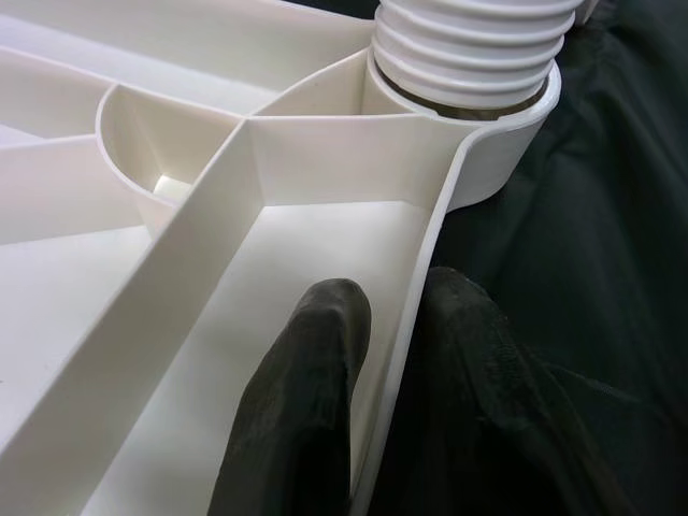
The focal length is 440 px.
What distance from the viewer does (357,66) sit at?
0.150 metres

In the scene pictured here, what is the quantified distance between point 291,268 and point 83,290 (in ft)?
0.215

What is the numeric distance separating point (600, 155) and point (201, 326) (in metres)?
0.164

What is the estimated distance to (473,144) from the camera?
0.124 meters

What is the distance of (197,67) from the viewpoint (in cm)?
20.1

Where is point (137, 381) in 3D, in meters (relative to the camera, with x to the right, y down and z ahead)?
(-0.052, 0.030, 0.109)

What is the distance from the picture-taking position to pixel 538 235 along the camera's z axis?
0.505ft

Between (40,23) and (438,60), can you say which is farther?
(40,23)

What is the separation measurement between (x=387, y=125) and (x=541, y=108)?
0.045m

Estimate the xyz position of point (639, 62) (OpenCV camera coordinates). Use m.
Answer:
(0.140, -0.094, 0.211)

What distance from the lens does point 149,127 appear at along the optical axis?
142 millimetres

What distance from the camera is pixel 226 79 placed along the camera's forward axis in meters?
0.199

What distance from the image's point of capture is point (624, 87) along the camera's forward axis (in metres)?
0.196

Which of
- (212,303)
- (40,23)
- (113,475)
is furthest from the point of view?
(40,23)

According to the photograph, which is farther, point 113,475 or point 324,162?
point 324,162

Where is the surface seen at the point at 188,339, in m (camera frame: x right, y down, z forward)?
(-0.046, 0.023, 0.128)

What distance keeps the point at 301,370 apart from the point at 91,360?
55 mm

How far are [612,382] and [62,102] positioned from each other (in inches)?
7.82

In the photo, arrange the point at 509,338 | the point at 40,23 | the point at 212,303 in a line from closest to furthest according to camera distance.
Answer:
the point at 509,338, the point at 212,303, the point at 40,23

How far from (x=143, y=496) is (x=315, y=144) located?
0.104 m

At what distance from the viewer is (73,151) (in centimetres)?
12.5

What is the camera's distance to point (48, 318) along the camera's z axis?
13.2 cm

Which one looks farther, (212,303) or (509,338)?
(212,303)
